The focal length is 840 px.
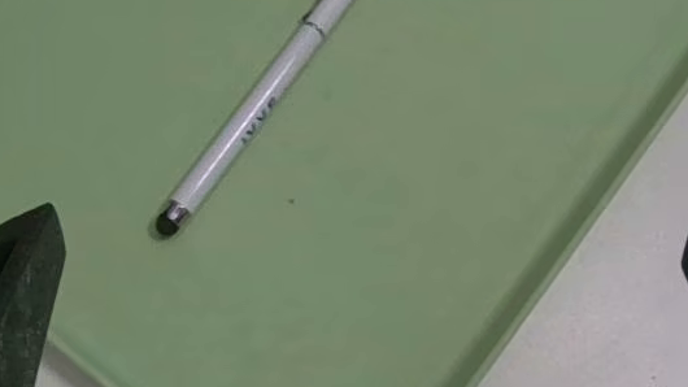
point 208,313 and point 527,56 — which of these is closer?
point 208,313

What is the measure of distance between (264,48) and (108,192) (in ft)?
0.252

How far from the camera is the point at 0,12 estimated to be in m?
0.299

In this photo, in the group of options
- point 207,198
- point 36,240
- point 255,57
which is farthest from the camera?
point 255,57

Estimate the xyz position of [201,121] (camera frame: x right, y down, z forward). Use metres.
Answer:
(-0.050, -0.025, 0.295)

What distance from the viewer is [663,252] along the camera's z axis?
0.302 meters

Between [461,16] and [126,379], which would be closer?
[126,379]

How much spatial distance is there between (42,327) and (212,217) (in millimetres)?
177

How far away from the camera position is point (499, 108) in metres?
0.311

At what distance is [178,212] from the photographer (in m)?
0.275

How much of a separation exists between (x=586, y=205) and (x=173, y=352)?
15.3cm

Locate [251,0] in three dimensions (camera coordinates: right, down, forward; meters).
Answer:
(-0.034, -0.070, 0.313)

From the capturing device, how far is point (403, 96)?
30.8 centimetres

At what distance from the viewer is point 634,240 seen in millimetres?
302

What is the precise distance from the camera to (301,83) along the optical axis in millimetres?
305

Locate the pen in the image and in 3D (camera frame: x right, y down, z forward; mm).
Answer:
(269,98), at (-26, -33, 295)

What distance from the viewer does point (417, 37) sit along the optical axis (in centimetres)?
31.7

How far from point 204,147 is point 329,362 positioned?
8.6cm
